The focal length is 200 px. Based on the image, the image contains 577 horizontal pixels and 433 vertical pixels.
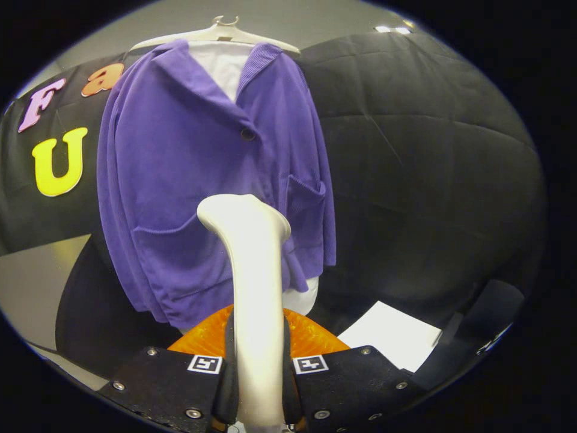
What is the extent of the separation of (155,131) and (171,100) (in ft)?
0.194

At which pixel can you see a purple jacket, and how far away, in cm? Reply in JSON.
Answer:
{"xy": [205, 180], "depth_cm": 25.9}

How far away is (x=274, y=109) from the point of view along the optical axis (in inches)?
11.41

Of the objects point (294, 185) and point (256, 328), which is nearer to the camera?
point (256, 328)

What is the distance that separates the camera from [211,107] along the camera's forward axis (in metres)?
0.219

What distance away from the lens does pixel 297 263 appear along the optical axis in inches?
14.08

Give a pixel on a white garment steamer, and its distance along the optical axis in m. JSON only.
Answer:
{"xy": [253, 288], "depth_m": 0.112}

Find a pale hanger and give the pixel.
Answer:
(223, 33)

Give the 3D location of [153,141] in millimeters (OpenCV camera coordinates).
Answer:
(-173, -120, 199)

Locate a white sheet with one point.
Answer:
(392, 340)

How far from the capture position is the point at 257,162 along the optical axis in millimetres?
291

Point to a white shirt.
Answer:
[223,65]

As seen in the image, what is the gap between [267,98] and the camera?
278 millimetres

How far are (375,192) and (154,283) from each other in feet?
2.404

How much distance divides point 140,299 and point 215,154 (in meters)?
0.307

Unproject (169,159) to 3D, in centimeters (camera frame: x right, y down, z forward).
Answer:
(-15.6, -9.1, 22.0)

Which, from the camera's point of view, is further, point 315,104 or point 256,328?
point 315,104

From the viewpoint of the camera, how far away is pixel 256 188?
29.9cm

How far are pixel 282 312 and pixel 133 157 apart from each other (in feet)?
0.866

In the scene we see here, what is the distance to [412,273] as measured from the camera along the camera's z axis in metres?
0.614

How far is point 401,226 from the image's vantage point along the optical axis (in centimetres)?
62.9

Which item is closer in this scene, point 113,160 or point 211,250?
point 113,160
